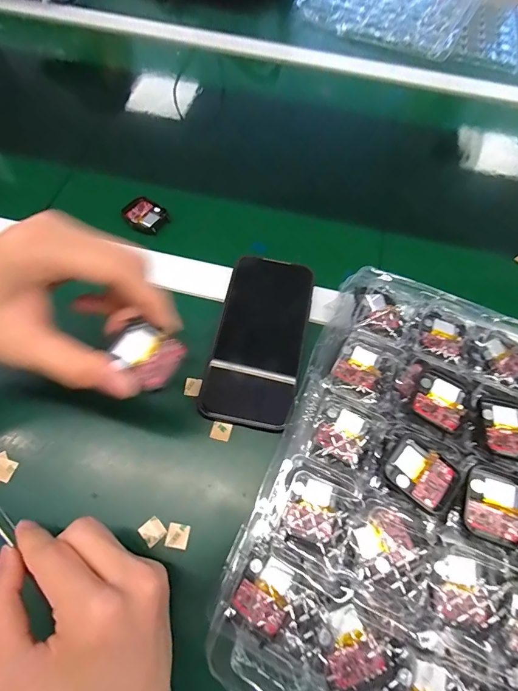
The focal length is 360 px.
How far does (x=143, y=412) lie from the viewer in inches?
12.17

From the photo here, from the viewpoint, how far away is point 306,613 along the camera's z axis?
0.21 m

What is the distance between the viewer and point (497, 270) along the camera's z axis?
0.81m

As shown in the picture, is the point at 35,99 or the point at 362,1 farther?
the point at 35,99

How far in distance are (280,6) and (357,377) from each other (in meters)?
0.76

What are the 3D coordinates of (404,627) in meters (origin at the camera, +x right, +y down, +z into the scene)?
(0.081, 0.157, 0.201)

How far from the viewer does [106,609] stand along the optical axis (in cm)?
17.3

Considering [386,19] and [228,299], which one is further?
[386,19]

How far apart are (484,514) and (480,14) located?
83.8 cm

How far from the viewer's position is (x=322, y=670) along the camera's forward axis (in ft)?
0.63

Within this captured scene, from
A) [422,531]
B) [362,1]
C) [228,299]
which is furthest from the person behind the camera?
[362,1]

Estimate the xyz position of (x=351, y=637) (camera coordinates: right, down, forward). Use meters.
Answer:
(0.052, 0.164, 0.203)

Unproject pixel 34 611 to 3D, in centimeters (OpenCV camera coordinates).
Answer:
(-12.2, 14.5, 19.7)

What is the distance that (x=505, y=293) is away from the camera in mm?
809

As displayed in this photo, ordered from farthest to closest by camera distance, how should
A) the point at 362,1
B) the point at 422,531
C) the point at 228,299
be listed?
the point at 362,1, the point at 228,299, the point at 422,531

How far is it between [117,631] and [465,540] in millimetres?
199

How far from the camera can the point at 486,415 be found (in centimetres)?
24.9

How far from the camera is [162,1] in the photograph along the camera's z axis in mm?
611

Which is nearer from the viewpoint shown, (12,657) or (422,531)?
(12,657)

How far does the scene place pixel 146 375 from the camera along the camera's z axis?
0.686ft

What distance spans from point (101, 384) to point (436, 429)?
0.21 m

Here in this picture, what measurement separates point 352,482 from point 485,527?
8.1 centimetres

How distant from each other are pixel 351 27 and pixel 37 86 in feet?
2.27
